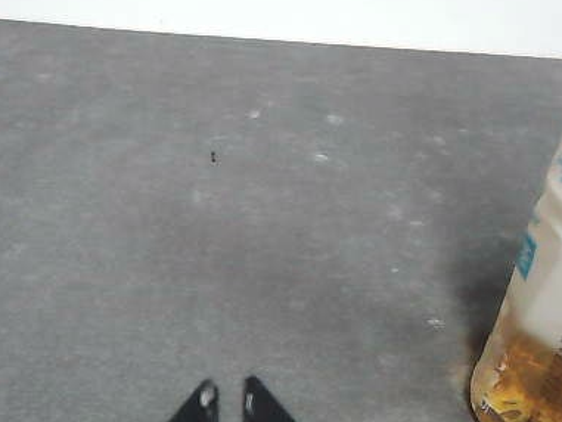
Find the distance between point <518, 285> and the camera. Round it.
25 cm
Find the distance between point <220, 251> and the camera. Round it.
37 cm
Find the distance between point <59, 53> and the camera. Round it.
63 cm
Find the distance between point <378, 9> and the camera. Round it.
70 cm
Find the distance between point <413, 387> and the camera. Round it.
30 cm
